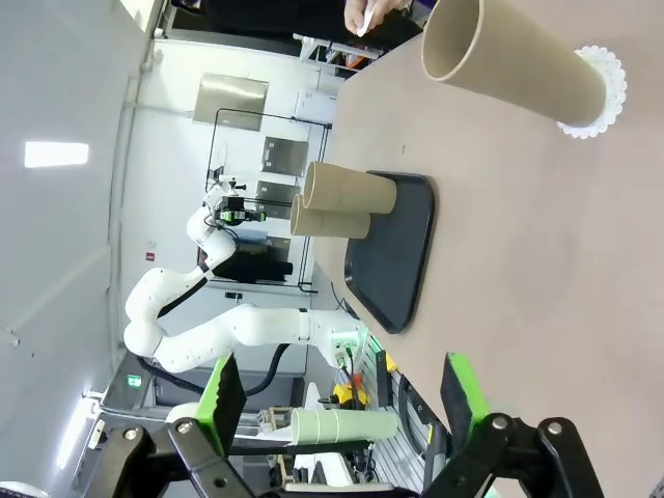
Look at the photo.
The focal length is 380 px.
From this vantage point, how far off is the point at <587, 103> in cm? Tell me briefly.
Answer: Around 25.2 cm.
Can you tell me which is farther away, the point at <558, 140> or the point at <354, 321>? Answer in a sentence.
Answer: The point at <354, 321>, it's more distant.
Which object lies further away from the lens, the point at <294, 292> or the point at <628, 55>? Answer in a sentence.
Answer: The point at <294, 292> sits farther back.
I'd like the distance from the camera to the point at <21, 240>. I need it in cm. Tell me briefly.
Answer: 187.4 cm, roughly.
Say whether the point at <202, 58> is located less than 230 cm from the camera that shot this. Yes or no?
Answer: No.
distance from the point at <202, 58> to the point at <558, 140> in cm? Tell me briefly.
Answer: About 448.0 cm.
